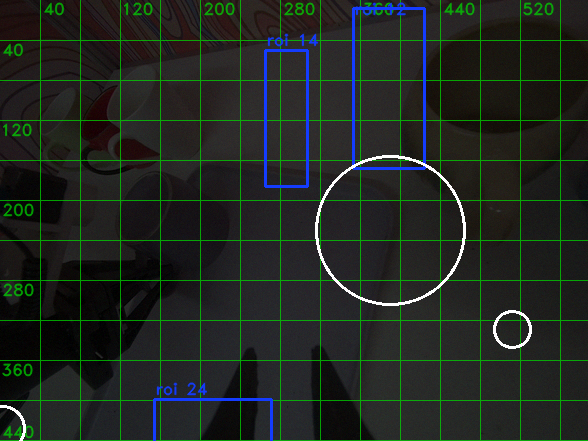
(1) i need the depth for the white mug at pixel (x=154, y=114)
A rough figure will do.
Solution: roughly 29 cm
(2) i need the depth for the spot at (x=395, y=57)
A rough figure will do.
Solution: roughly 30 cm
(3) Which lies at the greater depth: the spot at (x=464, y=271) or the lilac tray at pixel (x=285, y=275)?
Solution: the lilac tray at pixel (x=285, y=275)
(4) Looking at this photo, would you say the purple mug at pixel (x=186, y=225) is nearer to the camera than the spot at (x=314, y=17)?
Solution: yes
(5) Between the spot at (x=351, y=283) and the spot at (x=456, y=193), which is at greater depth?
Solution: the spot at (x=351, y=283)
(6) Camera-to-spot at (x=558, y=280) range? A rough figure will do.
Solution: roughly 18 cm
